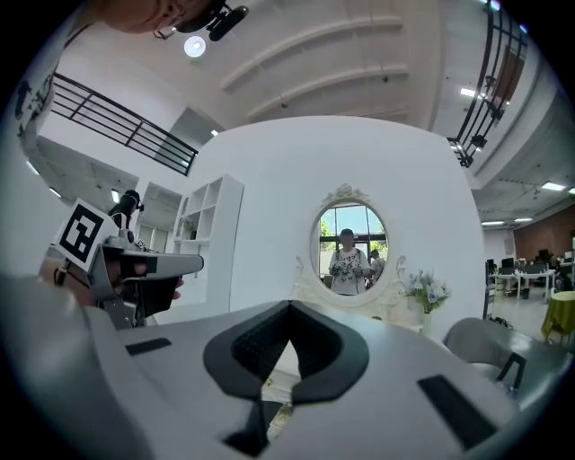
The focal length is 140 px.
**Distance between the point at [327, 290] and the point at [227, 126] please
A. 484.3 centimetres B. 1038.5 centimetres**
A.

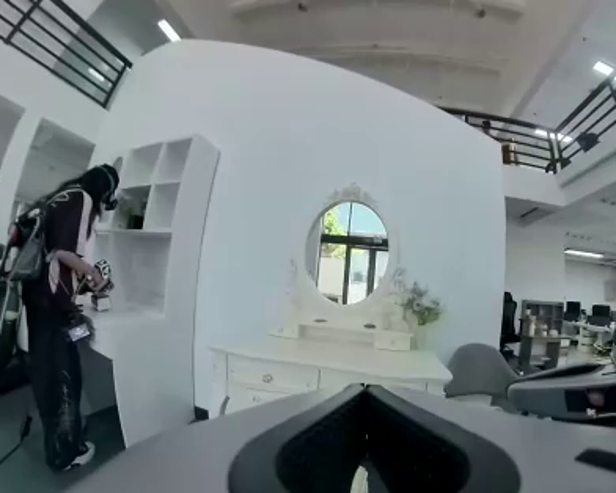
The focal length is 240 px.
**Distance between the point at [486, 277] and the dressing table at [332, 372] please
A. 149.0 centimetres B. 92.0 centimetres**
B.

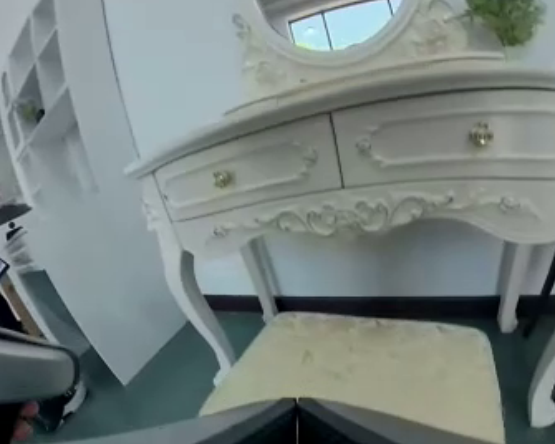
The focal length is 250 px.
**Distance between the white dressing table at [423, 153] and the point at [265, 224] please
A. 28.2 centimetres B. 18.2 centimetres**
A.

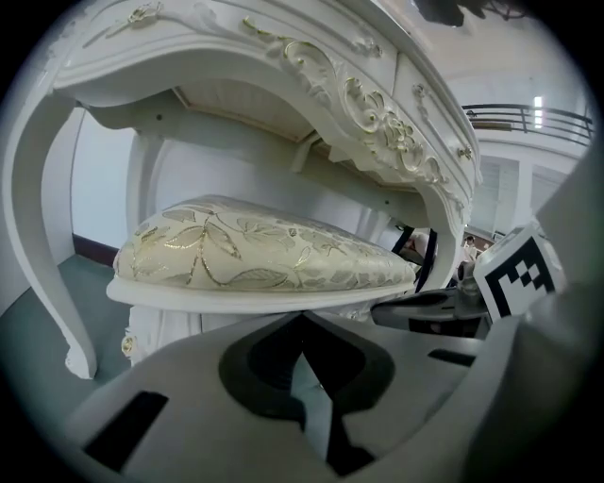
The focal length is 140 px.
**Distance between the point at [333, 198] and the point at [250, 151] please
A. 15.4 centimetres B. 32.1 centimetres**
B.

